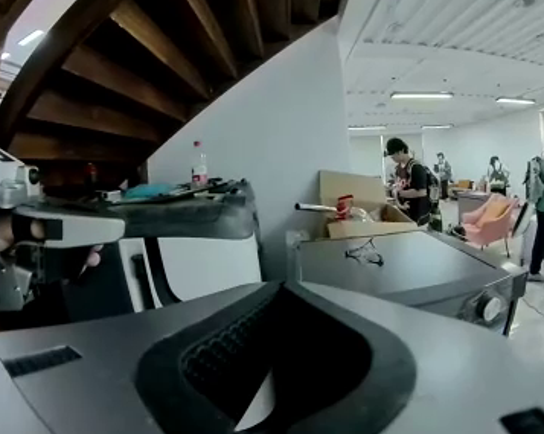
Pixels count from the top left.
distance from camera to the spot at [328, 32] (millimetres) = 1568
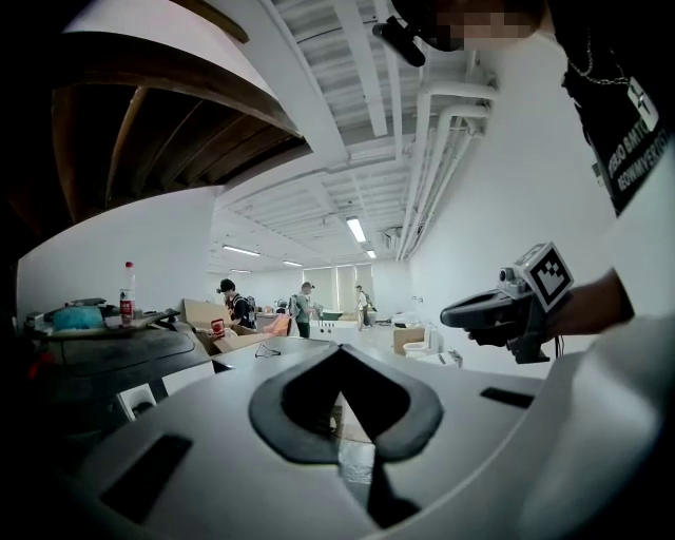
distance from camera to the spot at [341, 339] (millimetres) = 3637
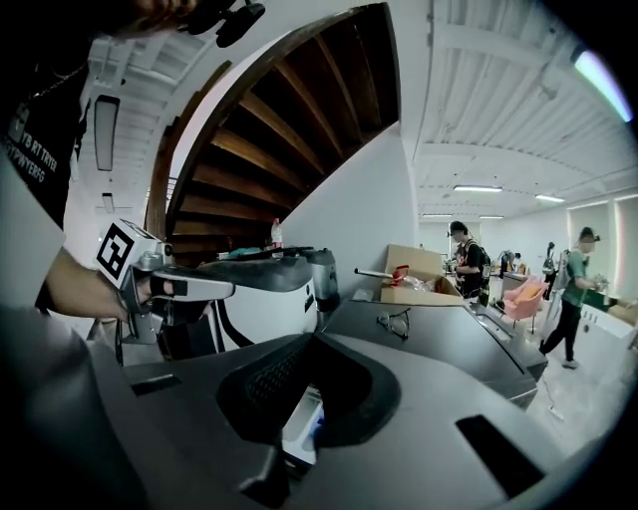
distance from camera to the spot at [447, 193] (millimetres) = 2757
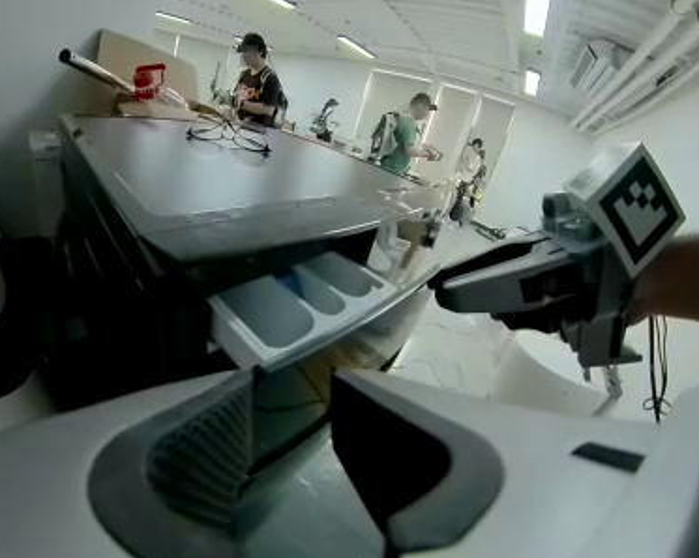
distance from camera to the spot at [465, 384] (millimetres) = 1796
